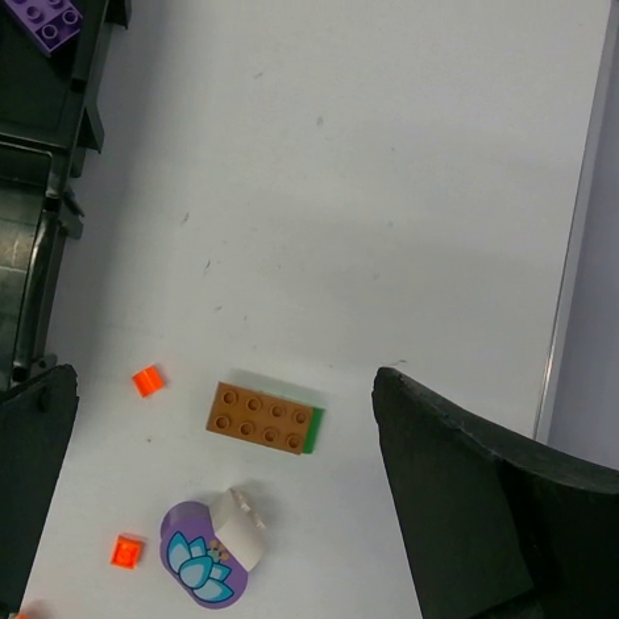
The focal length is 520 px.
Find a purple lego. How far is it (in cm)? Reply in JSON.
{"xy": [196, 559], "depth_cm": 31.8}
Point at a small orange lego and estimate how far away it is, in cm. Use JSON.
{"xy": [146, 381], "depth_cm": 34.4}
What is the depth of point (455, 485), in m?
0.091
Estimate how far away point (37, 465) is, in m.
0.122
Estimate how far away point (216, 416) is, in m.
0.323
